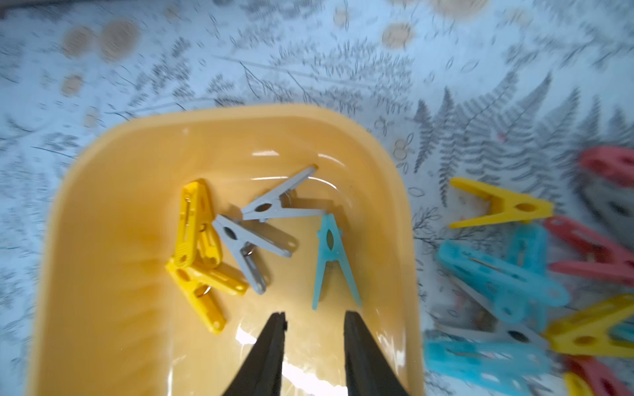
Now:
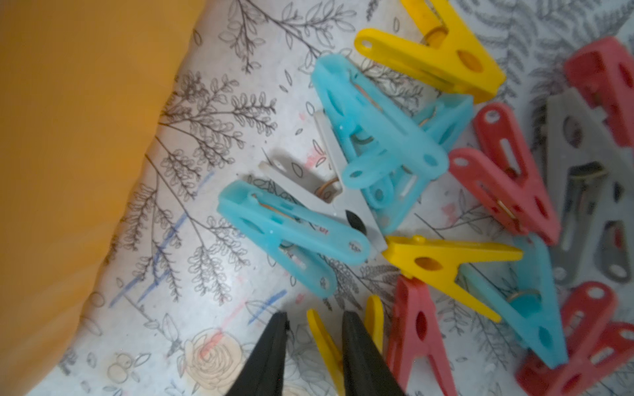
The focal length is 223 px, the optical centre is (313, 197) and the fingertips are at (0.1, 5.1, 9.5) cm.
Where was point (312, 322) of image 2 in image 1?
out of view
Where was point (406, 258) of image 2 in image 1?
[569, 344]
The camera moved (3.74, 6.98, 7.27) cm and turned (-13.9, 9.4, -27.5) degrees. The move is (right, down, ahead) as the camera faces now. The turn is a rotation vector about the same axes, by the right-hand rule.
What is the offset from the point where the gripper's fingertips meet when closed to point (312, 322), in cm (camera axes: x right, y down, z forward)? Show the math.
Same point in image 1: out of view, so can't triangulate
Depth: about 9.6 cm
Right of the camera: about 0.0 cm
Down from the camera: about 5.0 cm
From the fingertips = (right, down, depth) - fingertips = (0.0, 5.0, 9.6) - (0.1, 5.1, 9.5) = (-0.1, -0.1, 0.1) cm
Would closing now pinch that exact spot? yes
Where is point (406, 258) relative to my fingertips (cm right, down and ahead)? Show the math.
Same point in image 1: (569, 344)
Lens distortion: small
Corrected for the turn = (569, 344) rotated by (13.9, -9.4, 27.5) degrees = (412, 331)
Shift in y = 331 - 258 = 73 px
Pixels from centre = 331 - 197 = 134 px
Depth = (focal length * move down - pixels from centre * move ahead) / shift = (223 * 6.98 - 134 * 7.27) / 73 = (1556.54 - 974.18) / 73 = 582.36 / 73 = 8.0 cm
Right of the camera: about 3.4 cm
Down from the camera: about 2.0 cm
From the fingertips = (right, down, depth) - fingertips = (3.4, 2.0, 8.0) - (0.1, 5.1, 9.5) = (3.3, -3.1, -1.5) cm
Would closing now pinch that exact spot? no
